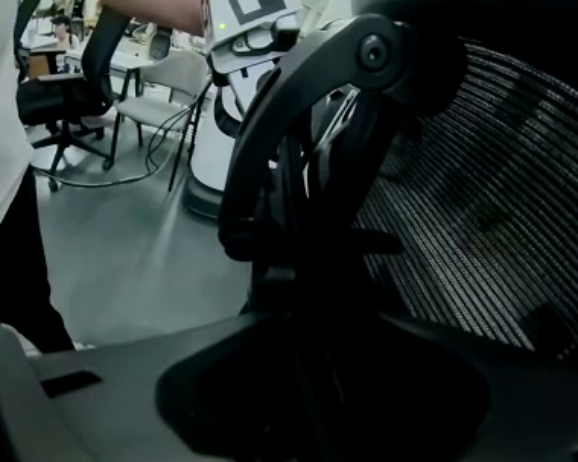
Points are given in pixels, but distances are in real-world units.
A straight line from the spot at (175,324) to the spot at (193,272) would be two hundred eighty-two millimetres long.
Along the camera's viewing axis, the spot at (145,155) is one thousand five hundred eighty-five millimetres out.
The spot at (145,155) and the spot at (142,187) are three hundred sixty-six millimetres apart.
From the camera's viewpoint, the farther of the spot at (200,312) and the spot at (134,196) is the spot at (134,196).
In this image, the depth of the spot at (263,67) is roughly one hundred ninety-six millimetres.
